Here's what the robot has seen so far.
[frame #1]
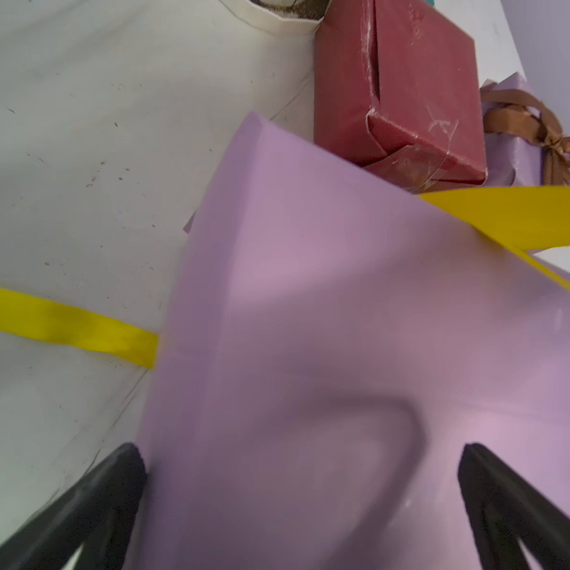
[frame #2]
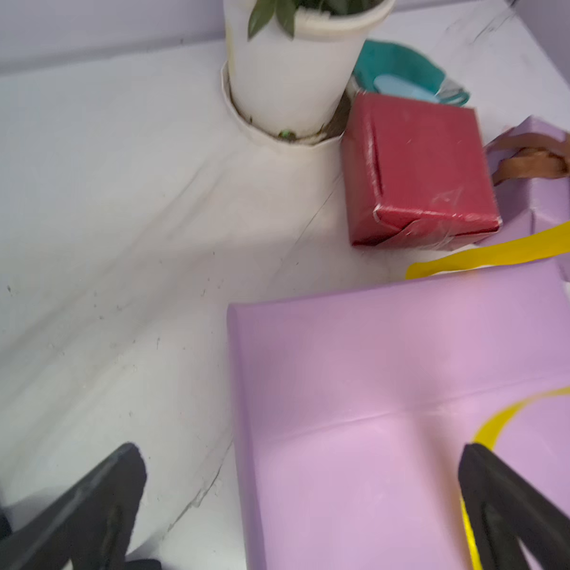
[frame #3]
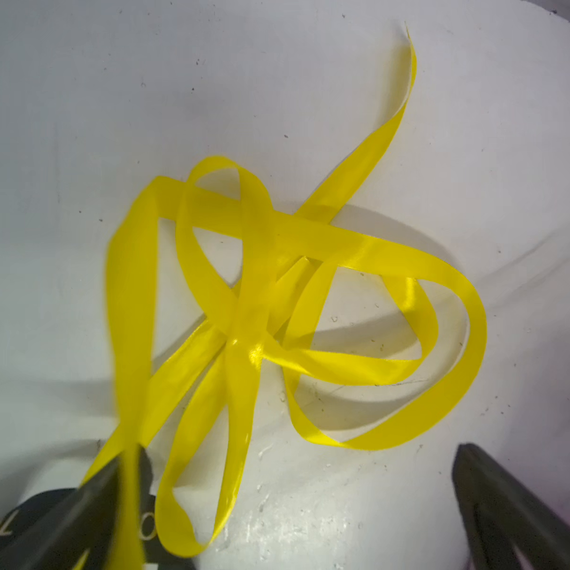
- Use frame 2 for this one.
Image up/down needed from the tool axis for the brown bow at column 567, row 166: up
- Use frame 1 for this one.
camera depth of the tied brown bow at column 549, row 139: 32 cm
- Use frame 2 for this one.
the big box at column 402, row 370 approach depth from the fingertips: 8 cm
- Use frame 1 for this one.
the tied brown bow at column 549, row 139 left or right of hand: right
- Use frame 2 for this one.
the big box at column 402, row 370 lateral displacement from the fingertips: right 5 cm
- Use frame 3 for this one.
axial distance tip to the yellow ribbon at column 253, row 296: 10 cm
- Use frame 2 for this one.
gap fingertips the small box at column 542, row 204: 35 cm
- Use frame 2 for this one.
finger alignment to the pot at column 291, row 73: left 1 cm / up 11 cm
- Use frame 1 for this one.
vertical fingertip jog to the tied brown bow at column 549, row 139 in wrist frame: up 6 cm
